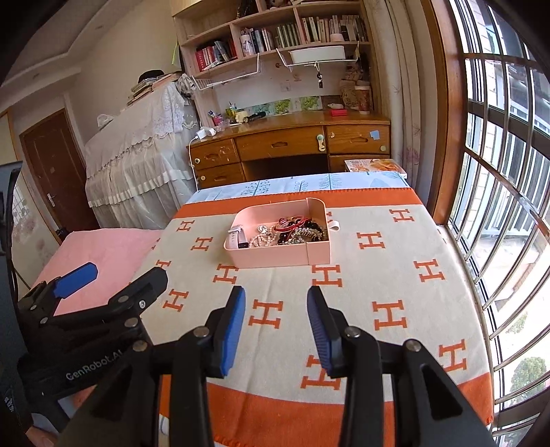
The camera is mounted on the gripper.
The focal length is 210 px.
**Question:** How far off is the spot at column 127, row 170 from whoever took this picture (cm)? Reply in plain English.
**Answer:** The camera is 127 centimetres from the spot at column 127, row 170.

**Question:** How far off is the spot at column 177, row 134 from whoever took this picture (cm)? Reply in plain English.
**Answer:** The camera is 120 centimetres from the spot at column 177, row 134.

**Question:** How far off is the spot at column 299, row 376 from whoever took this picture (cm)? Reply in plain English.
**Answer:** The camera is 21 centimetres from the spot at column 299, row 376.

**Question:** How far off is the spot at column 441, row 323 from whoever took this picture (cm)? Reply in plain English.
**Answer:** The camera is 20 centimetres from the spot at column 441, row 323.

